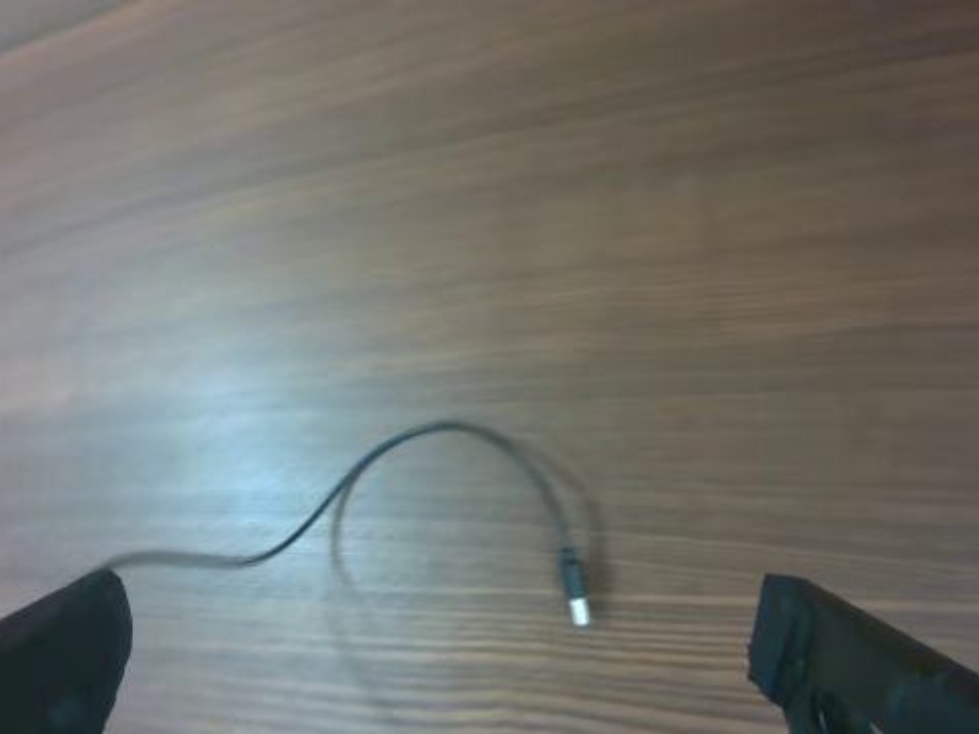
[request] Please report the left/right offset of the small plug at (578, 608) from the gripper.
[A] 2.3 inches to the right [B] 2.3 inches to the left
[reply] [A]
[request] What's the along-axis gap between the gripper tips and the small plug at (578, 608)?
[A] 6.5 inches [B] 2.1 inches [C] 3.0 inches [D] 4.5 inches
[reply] [A]
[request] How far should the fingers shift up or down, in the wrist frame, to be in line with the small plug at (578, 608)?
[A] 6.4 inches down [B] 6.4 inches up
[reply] [A]
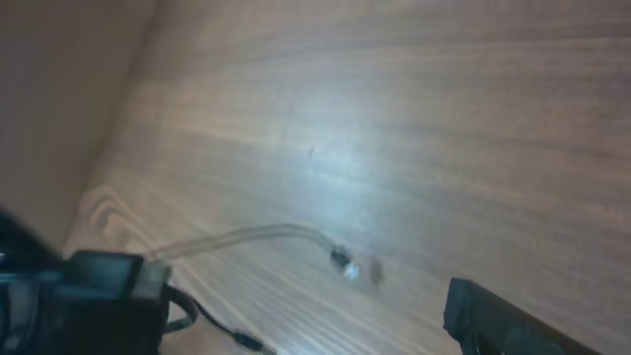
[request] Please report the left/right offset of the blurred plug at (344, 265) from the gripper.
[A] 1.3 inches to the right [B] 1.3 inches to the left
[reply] [A]
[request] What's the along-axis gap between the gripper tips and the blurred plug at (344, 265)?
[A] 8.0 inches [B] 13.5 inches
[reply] [A]
